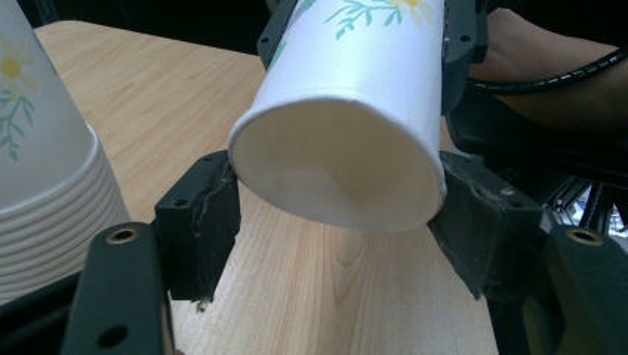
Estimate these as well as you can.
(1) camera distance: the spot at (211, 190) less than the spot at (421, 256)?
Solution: yes
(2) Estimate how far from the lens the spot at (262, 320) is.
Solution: roughly 191 mm
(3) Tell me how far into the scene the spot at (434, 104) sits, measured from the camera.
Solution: roughly 87 mm
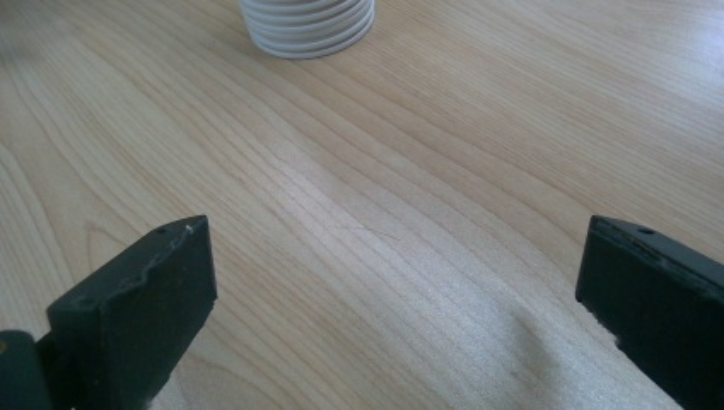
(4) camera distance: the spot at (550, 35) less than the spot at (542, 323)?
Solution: no
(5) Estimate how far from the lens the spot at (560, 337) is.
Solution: roughly 114 mm
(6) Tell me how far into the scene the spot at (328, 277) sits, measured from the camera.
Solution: roughly 132 mm
